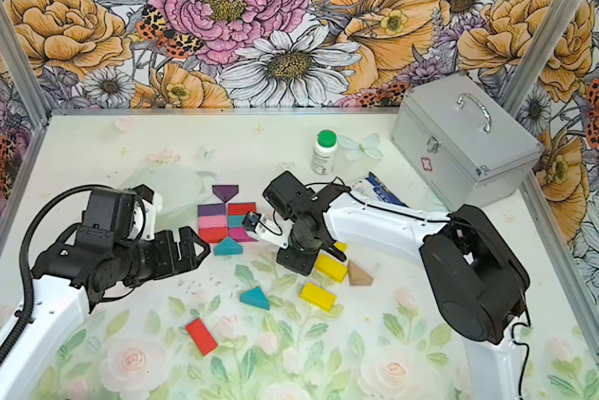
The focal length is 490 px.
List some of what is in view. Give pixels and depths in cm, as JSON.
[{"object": "purple triangular block", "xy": [224, 192], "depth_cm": 105.9}, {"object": "teal triangle lower cluster", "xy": [227, 247], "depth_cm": 97.4}, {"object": "silver metal case", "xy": [461, 136], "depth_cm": 99.3}]
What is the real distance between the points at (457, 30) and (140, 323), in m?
0.912
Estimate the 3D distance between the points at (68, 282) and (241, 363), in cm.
41.9
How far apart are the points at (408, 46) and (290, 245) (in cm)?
56.9
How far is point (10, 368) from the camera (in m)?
0.459
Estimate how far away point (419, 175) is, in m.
1.112
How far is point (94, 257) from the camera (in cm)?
57.5
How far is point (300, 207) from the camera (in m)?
0.726
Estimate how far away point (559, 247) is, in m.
1.048
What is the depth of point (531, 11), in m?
1.065
